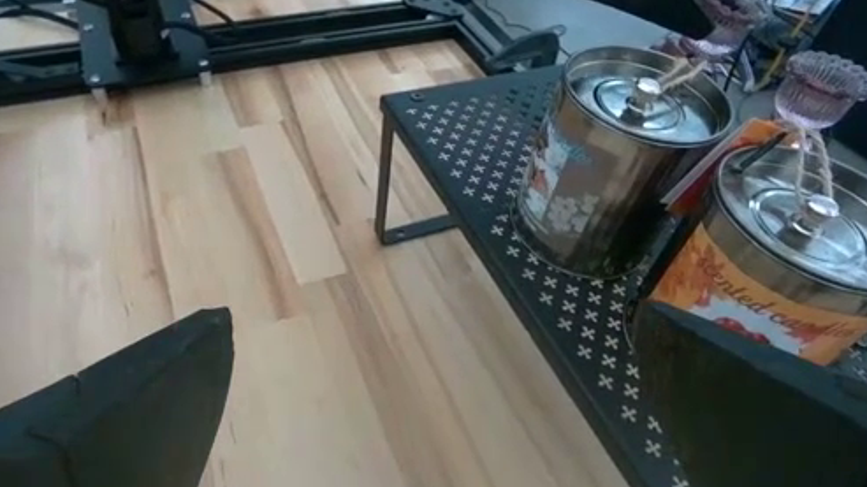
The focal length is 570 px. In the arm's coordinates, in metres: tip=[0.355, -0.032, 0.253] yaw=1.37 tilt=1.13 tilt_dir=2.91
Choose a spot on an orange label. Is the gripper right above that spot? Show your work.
Orange label: pixel (704, 287)
Where the gripper would land: below the picture
Error right in the picture ~ 0.116 m
Error up in the picture ~ 0.073 m
Picture right, in the arm's axes = (cos(yaw), sin(yaw)) = (cos(1.37), sin(1.37)) = (0.199, 0.980)
Picture up, in the arm's axes = (-sin(yaw), cos(yaw)) = (-0.980, 0.199)
Move = error right * picture right + error up * picture up = 0.116 * (0.199, 0.980) + 0.073 * (-0.980, 0.199) = (-0.048, 0.128) m
Target = tip + move = (0.355, -0.032) + (-0.048, 0.128) = (0.307, 0.096) m
Length of the move = sqrt((-0.048)**2 + 0.128**2) = 0.137 m
Lined up (within 0.02 m)? 0.137 >= 0.02, so no
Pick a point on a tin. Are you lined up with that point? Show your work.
Tin: pixel (626, 130)
Where the gripper would land: below the picture
Error right in the picture ~ 0.089 m
Error up in the picture ~ 0.127 m
Picture right, in the arm's axes = (cos(yaw), sin(yaw)) = (cos(1.37), sin(1.37)) = (0.199, 0.980)
Picture up, in the arm's axes = (-sin(yaw), cos(yaw)) = (-0.980, 0.199)
Move = error right * picture right + error up * picture up = 0.089 * (0.199, 0.980) + 0.127 * (-0.980, 0.199) = (-0.107, 0.112) m
Target = tip + move = (0.355, -0.032) + (-0.107, 0.112) = (0.248, 0.080) m
Length of the move = sqrt((-0.107)**2 + 0.112**2) = 0.155 m
Lined up (within 0.02 m)? 0.155 >= 0.02, so no
